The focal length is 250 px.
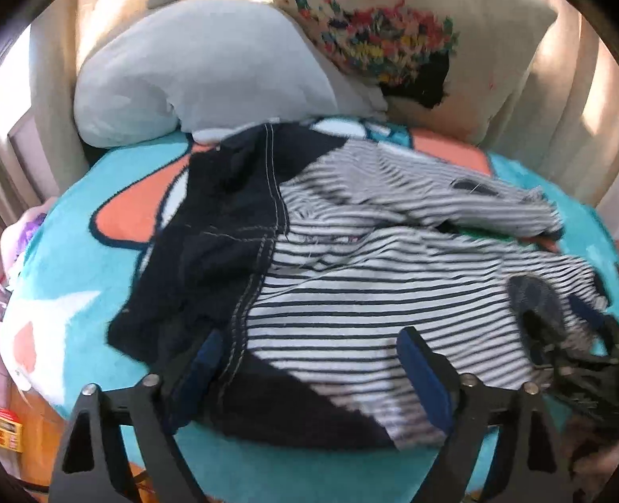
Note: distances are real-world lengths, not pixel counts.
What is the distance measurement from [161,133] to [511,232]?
1.330ft

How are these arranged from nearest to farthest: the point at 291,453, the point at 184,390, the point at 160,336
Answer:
the point at 184,390, the point at 291,453, the point at 160,336

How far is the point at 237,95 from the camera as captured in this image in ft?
0.714

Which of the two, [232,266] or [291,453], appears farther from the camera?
[232,266]

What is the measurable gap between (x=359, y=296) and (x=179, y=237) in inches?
4.30

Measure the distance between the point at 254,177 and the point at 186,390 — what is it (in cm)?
14.2

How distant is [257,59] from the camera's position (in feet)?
0.633

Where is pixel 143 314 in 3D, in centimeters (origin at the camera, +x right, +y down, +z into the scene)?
(-9.3, 3.4, 11.0)

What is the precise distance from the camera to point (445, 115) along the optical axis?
0.258 meters

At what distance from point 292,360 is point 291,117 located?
26.2 cm

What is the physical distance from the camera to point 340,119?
0.283 meters

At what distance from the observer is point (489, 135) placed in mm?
297

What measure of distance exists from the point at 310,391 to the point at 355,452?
0.134ft

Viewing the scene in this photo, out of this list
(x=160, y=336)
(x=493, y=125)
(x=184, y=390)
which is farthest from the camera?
(x=493, y=125)

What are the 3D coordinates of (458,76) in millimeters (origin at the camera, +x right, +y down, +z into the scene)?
(175, -209, 192)

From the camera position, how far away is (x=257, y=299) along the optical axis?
124 mm

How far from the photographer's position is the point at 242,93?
8.55 inches

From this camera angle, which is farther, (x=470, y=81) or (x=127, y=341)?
(x=470, y=81)

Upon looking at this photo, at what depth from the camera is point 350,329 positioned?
11.9cm

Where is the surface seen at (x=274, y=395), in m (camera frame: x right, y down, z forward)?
(-0.017, 0.068, 0.101)

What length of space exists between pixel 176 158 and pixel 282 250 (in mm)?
194

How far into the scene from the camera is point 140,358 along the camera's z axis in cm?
10.5
